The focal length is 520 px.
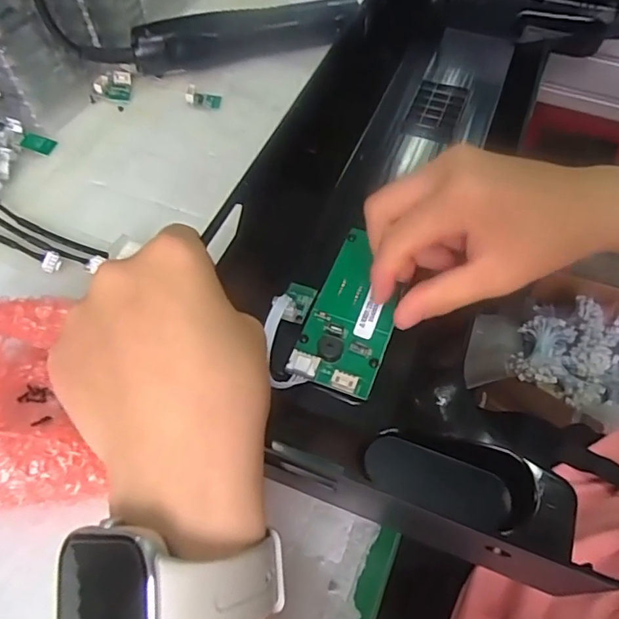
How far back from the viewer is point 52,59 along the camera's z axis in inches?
15.54

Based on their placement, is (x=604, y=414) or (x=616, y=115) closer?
(x=616, y=115)

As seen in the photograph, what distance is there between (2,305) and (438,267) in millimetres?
227

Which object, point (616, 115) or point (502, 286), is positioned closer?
point (502, 286)

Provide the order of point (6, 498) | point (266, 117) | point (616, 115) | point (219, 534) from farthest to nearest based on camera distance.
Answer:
point (616, 115) > point (266, 117) > point (6, 498) > point (219, 534)

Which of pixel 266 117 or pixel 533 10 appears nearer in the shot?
pixel 266 117

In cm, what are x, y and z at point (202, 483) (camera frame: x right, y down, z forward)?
(-3.2, 5.2, 15.5)

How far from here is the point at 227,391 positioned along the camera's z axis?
17.2cm

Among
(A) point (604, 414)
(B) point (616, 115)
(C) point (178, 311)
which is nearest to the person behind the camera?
(C) point (178, 311)

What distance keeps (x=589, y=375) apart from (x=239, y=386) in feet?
2.94

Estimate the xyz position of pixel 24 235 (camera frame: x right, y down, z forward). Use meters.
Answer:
(-0.181, -0.047, 0.329)

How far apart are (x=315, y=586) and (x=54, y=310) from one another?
0.580 feet

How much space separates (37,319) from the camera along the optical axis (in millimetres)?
251

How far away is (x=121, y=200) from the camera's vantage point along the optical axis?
0.36m

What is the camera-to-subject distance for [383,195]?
0.27m

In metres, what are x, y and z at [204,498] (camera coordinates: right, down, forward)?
(-0.031, 0.056, 0.153)

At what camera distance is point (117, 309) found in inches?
7.20

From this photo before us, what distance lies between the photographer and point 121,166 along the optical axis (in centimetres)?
38.3

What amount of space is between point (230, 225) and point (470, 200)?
121 mm

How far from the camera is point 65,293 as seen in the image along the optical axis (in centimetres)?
31.5

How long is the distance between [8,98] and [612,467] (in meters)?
0.53

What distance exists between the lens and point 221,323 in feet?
0.60

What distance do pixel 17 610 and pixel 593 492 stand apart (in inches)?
14.68
